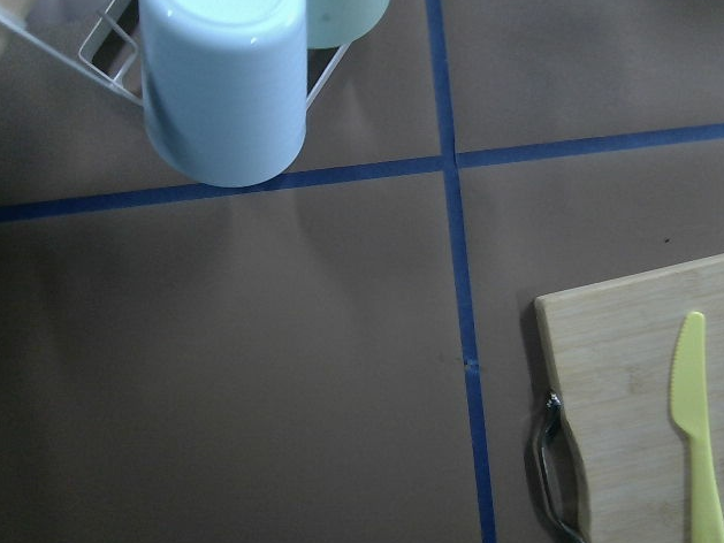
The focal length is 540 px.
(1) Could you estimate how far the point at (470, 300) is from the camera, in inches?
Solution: 13.6in.
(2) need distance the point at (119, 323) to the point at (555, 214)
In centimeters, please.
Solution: 28.6cm.
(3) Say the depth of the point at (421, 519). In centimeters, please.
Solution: 35.3cm.
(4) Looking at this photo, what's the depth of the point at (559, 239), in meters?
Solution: 0.346m.
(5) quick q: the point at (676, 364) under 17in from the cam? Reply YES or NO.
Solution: YES.
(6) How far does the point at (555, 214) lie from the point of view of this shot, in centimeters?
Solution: 34.5cm.
